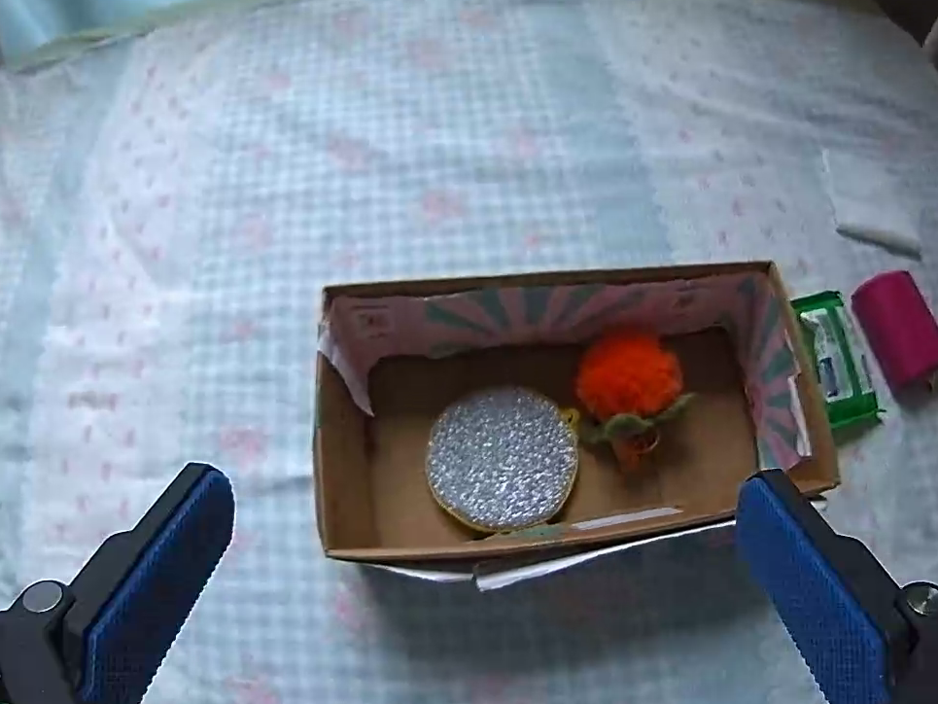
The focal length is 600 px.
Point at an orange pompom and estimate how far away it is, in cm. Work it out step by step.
Pixel: (624, 374)
Edge pixels: (576, 377), (680, 370)
Apparent size = sqrt((680 - 576)^2 + (377 - 370)^2) = 104 px
Real size: about 7.4 cm
Depth = focal length * real size / apparent size = 600 * 7.4 / 104 = 42.7 cm
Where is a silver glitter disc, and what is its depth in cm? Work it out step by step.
Pixel: (500, 449)
Edge pixels: (427, 469), (576, 449)
Apparent size = sqrt((576 - 427)^2 + (469 - 449)^2) = 150 px
Real size: about 10.7 cm
Depth = focal length * real size / apparent size = 600 * 10.7 / 150 = 42.8 cm
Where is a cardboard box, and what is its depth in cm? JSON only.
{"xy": [402, 348], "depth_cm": 44.7}
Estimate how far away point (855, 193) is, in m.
0.528
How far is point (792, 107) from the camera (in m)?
0.590
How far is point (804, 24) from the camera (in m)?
0.662
